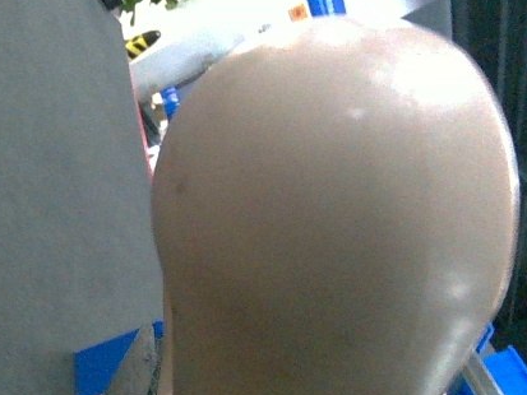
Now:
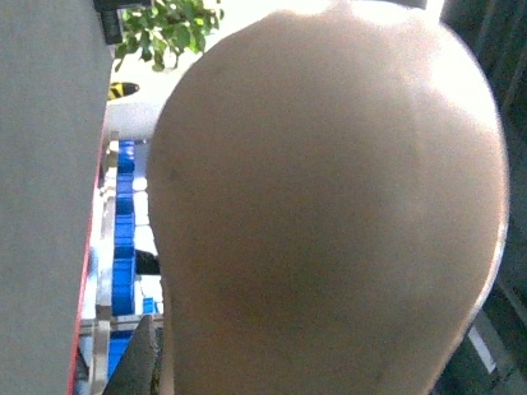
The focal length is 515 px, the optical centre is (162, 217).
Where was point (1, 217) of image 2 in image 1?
[64, 235]
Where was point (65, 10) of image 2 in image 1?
[53, 0]
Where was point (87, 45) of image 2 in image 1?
[88, 22]
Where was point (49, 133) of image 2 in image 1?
[81, 130]
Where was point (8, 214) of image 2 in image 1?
[69, 230]
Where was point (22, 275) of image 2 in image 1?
[104, 280]
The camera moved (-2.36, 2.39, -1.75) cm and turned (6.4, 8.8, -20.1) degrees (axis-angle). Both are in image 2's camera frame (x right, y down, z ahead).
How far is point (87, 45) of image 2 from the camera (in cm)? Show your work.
Same point in image 1: (88, 22)
Lens distortion: small
With the camera's turn undone = (88, 22) rotated by (-6.4, -8.8, 20.1) degrees = (73, 54)
Disparity in x = 73 - 87 = -14 px
Pixels from centre = 73 - 162 = -89 px
Depth = (focal length · move right - pixels from centre · move ahead) / disparity = (515 · (-2.36) - (-89) · (-1.75)) / (-14) = (-1215.4 - 155.75) / (-14) = -1371.15 / (-14) = 97.9 cm
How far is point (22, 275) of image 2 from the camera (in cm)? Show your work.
Same point in image 1: (104, 280)
Lens distortion: small
With the camera's turn undone = (104, 280) rotated by (-6.4, -8.8, 20.1) degrees = (-8, 302)
Disparity in x = -8 - 22 = -30 px
Pixels from centre = -8 - 162 = -170 px
Depth = (focal length · move right - pixels from centre · move ahead) / disparity = (515 · (-2.36) - (-170) · (-1.75)) / (-30) = (-1215.4 - 297.5) / (-30) = -1512.9 / (-30) = 50.4 cm
